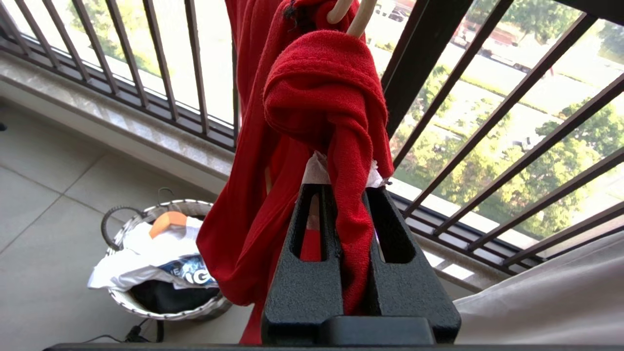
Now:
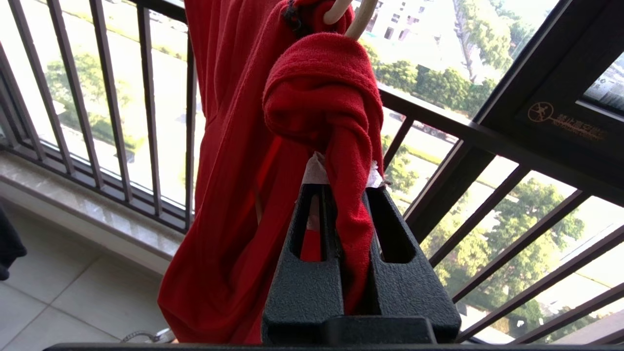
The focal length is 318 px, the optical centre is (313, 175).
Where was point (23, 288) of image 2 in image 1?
[37, 179]
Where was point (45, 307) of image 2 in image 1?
[59, 196]
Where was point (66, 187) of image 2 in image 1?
[57, 82]
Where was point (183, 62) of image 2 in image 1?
out of view
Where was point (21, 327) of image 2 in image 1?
[40, 211]
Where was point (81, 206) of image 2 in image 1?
[73, 100]
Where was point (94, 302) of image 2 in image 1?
[102, 193]
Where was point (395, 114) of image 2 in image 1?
out of view
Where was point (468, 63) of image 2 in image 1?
out of view
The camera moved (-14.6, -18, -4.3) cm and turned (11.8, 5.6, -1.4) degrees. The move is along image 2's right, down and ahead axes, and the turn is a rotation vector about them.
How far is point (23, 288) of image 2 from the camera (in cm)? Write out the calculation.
Same point in image 1: (37, 179)
Lens distortion: small
Corrected for the turn = (37, 179) rotated by (-11.8, -5.6, 1.4) degrees = (-31, 241)
Shift in x = -31 - 23 = -54 px
Pixels from centre = -31 - 313 = -344 px
Depth = (focal length * move right - pixels from centre * move ahead) / shift = (318 * (-14.6) - (-344) * (-4.3)) / (-54) = (-4642.8 - 1479.2) / (-54) = -6122 / (-54) = 113.4 cm
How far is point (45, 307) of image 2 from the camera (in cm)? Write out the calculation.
Same point in image 1: (59, 196)
Lens distortion: small
Corrected for the turn = (59, 196) rotated by (-11.8, -5.6, 1.4) degrees = (-9, 261)
Shift in x = -9 - 45 = -54 px
Pixels from centre = -9 - 313 = -322 px
Depth = (focal length * move right - pixels from centre * move ahead) / shift = (318 * (-14.6) - (-322) * (-4.3)) / (-54) = (-4642.8 - 1384.6) / (-54) = -6027.4 / (-54) = 111.6 cm
